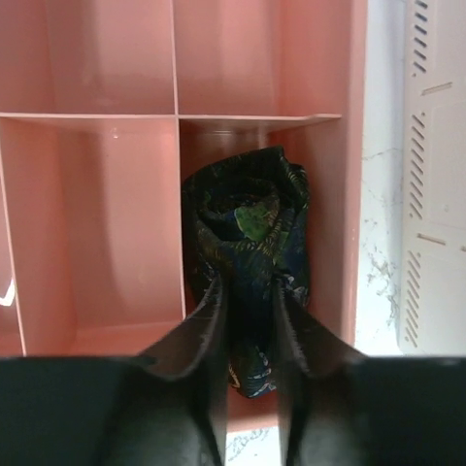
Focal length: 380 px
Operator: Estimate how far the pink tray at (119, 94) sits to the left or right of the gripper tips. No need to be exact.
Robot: Looks like 0.07 m left.
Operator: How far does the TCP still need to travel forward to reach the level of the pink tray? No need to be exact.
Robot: 0.10 m from the fingertips.
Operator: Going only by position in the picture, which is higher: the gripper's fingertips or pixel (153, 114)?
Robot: Pixel (153, 114) is higher in the picture.
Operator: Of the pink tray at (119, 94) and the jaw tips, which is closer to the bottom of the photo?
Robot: The jaw tips are closer to the bottom edge than the pink tray at (119, 94).
